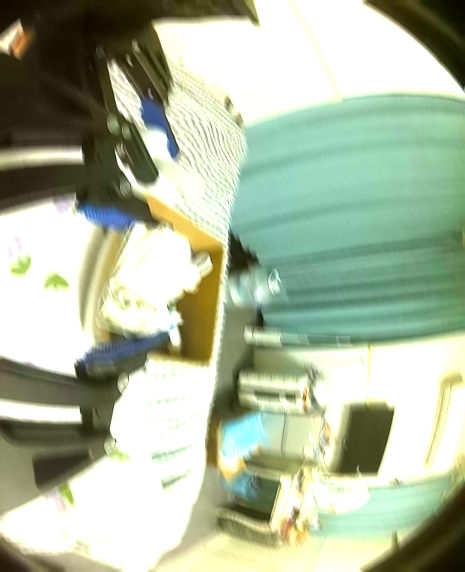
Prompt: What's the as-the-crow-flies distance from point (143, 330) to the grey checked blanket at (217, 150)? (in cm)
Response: 69 centimeters.

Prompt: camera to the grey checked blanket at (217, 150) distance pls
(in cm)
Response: 62 centimeters.

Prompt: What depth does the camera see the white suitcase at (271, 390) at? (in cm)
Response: 157 centimeters.

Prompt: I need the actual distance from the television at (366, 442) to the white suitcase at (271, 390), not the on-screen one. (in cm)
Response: 106 centimeters.

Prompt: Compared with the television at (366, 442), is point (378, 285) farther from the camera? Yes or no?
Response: Yes.

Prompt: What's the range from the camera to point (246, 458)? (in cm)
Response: 158 centimeters.

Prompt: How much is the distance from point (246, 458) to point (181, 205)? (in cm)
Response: 212 centimeters.

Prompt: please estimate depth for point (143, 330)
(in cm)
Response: 10 centimeters.

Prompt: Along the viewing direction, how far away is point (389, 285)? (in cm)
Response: 167 centimeters.

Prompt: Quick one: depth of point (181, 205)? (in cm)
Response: 49 centimeters.

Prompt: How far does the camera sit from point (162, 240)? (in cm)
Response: 10 centimeters.

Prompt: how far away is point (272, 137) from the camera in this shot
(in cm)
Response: 92 centimeters.

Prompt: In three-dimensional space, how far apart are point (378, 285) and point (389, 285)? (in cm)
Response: 12 centimeters.

